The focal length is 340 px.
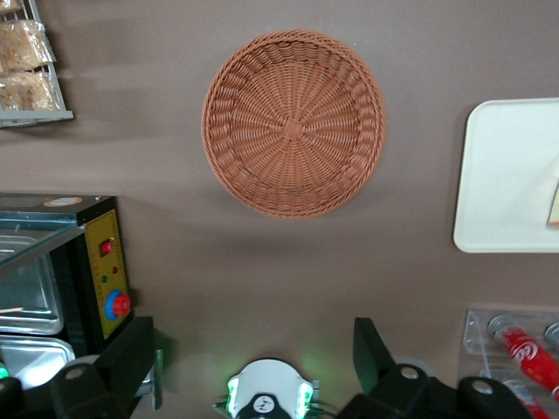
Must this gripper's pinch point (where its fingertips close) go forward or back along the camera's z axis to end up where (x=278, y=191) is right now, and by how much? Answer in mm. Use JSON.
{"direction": "forward", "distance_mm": 440}

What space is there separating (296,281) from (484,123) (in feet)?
1.430

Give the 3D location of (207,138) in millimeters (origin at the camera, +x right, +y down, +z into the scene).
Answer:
(-122, -124, 554)

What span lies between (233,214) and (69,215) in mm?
273

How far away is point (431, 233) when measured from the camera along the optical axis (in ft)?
2.050

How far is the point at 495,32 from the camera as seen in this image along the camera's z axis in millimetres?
518

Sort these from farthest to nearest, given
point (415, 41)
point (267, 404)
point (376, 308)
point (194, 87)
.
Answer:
point (376, 308)
point (267, 404)
point (194, 87)
point (415, 41)

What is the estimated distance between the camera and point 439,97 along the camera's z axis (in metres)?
0.552

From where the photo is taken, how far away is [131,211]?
2.191 ft

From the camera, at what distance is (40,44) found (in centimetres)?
55.4

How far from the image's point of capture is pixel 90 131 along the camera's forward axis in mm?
625

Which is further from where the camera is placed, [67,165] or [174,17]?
[67,165]

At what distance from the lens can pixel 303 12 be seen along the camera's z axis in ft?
1.751

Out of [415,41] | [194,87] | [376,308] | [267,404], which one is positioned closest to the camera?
[415,41]

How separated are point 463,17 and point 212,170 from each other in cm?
47.6

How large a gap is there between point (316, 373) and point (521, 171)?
0.565 meters

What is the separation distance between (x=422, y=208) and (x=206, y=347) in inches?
21.30

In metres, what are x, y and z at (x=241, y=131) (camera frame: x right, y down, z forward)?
(-0.070, -0.143, 0.586)

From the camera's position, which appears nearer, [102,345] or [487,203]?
[487,203]

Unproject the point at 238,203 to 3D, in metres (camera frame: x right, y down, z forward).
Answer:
(-0.081, -0.019, 0.642)

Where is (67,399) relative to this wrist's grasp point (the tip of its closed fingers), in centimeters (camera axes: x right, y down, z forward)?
(-4.7, -0.1, -7.0)

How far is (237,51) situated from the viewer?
0.509 meters

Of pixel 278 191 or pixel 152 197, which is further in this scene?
pixel 152 197

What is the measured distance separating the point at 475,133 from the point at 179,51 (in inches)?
20.29

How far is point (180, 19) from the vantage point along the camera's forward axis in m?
0.554

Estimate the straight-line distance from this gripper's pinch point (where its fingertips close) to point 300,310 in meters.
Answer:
0.559

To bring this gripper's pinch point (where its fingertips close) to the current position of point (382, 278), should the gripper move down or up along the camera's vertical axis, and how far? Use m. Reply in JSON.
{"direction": "down", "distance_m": 0.073}
